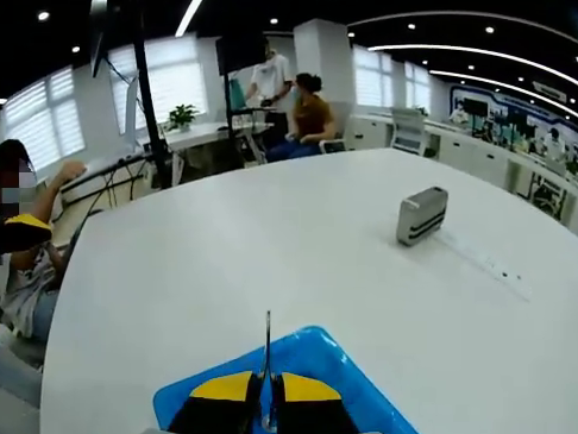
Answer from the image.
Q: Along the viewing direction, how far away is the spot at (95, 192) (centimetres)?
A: Around 324.4 centimetres
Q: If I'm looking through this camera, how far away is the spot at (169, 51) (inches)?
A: Around 122.3 inches
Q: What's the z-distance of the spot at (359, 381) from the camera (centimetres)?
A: Around 11.9 centimetres
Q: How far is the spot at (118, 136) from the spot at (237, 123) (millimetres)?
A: Around 2506 millimetres
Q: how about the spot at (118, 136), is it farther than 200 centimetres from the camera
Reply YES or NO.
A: YES
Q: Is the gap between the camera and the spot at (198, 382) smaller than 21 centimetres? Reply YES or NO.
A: YES
